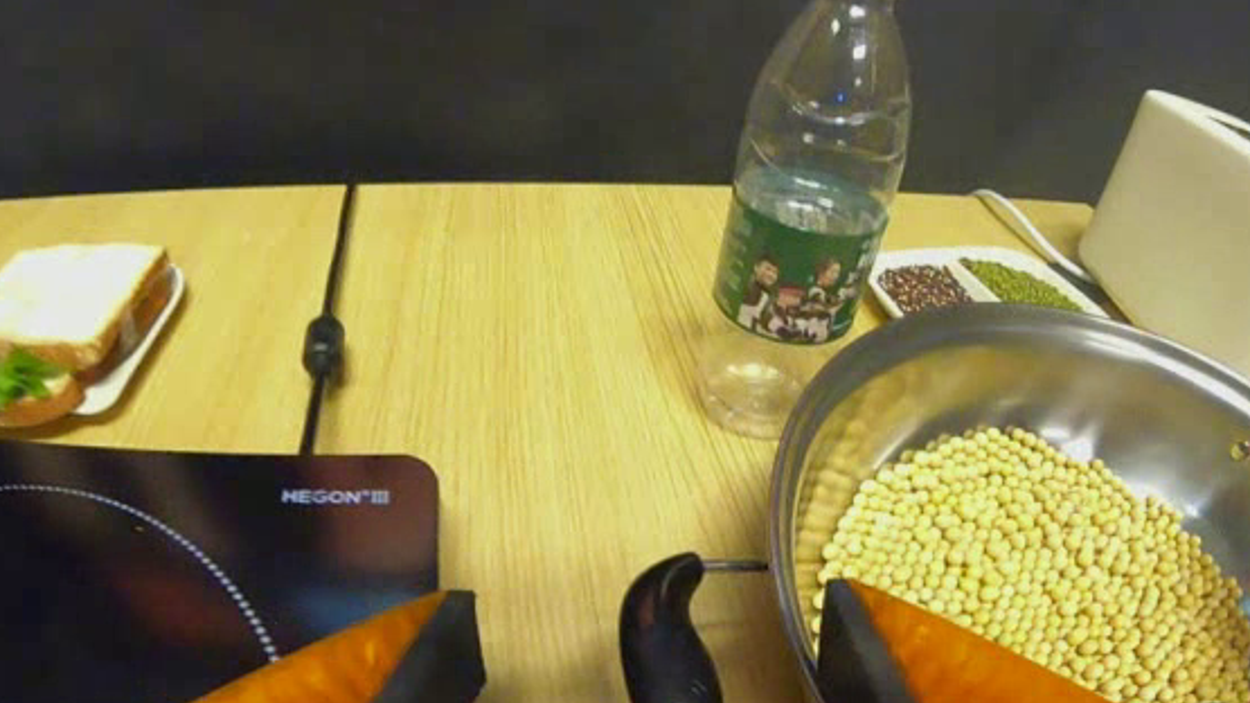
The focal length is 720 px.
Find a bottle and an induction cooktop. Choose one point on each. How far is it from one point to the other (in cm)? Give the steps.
Bottle: pixel (811, 181), depth ≈ 24.6 cm
Induction cooktop: pixel (50, 553), depth ≈ 15.7 cm
Offset across the image ≈ 28.3 cm
Depth offset = 24.6 - 15.7 = 8.9 cm
Total distance = √(offset across the image² + depth offset²) = √(28.3² + 8.9²) = 29.7 cm
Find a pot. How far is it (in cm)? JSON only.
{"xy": [1176, 463], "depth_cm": 25.9}
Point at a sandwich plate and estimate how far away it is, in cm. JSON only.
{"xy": [39, 318], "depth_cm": 25.6}
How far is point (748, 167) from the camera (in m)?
0.26
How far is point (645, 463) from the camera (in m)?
0.30
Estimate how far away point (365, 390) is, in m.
0.31
